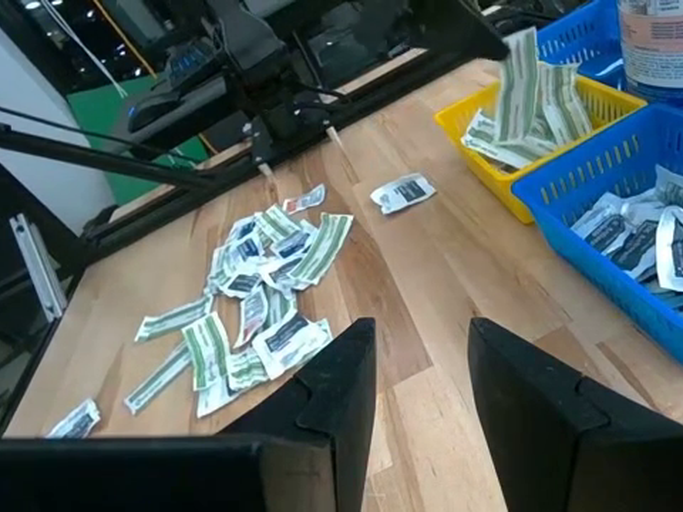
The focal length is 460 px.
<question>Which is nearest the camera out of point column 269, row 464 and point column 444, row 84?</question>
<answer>point column 269, row 464</answer>
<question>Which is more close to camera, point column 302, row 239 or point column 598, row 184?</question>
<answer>point column 598, row 184</answer>
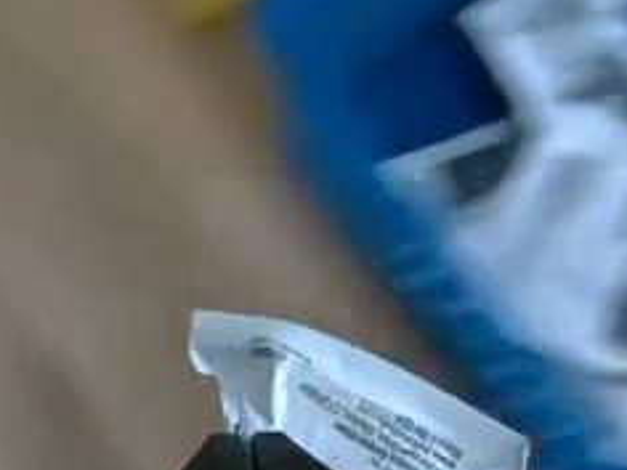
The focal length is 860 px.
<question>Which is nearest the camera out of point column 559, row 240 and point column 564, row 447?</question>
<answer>point column 564, row 447</answer>
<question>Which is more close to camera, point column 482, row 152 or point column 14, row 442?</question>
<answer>point column 14, row 442</answer>
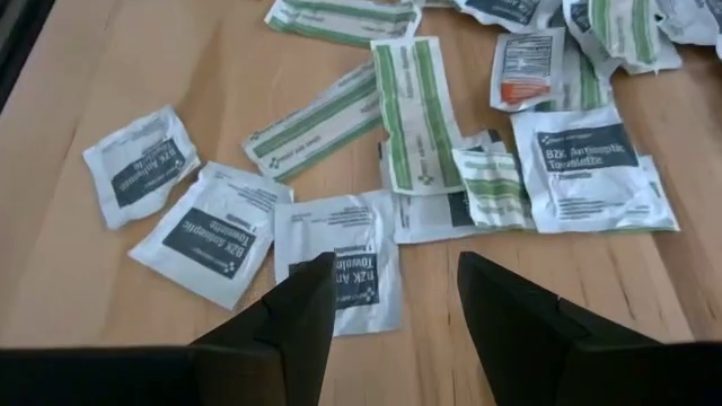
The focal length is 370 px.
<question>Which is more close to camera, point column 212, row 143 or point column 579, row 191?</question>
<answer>point column 579, row 191</answer>
